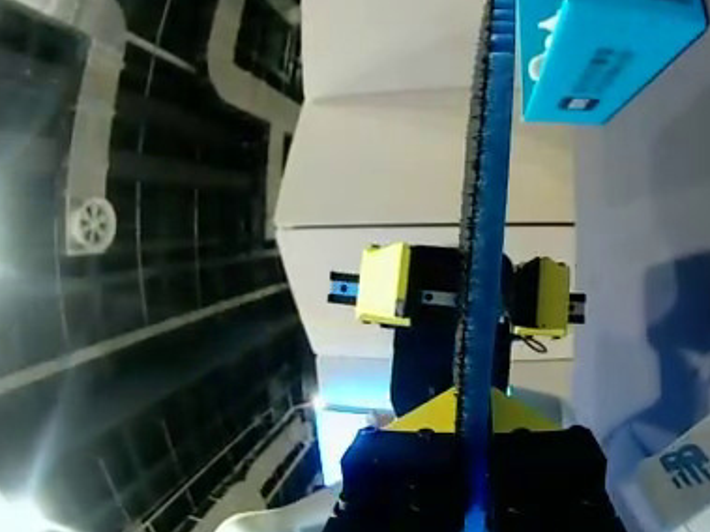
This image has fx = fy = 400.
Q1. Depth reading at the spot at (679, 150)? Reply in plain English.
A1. Seen from the camera, the spot at (679, 150) lies at a depth of 0.29 m.

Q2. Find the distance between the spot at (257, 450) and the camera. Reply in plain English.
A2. From the lens, the spot at (257, 450) is about 7.06 m away.

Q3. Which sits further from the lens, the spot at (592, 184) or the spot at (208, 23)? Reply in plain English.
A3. Of the pair the spot at (208, 23) and the spot at (592, 184), the one farther out is the spot at (208, 23).

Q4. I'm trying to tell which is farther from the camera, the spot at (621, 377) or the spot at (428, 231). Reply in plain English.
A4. Of the spot at (621, 377) and the spot at (428, 231), the one farther from the camera is the spot at (428, 231).

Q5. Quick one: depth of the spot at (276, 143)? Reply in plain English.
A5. The image puts the spot at (276, 143) at a depth of 6.91 m.

